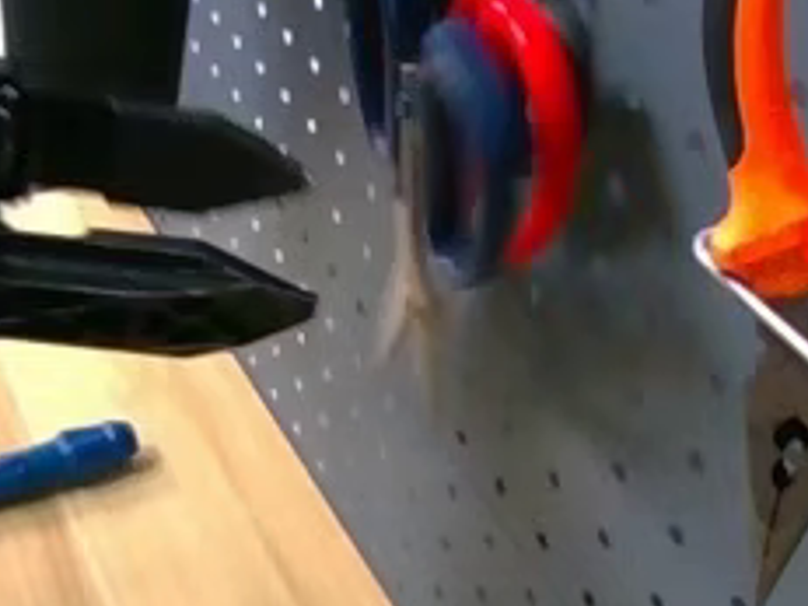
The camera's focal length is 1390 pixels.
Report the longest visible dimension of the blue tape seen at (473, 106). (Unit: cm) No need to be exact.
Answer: 6
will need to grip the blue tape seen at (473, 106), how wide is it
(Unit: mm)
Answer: 24
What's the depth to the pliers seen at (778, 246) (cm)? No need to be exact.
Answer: 24
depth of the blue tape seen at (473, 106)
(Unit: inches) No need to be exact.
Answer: 12
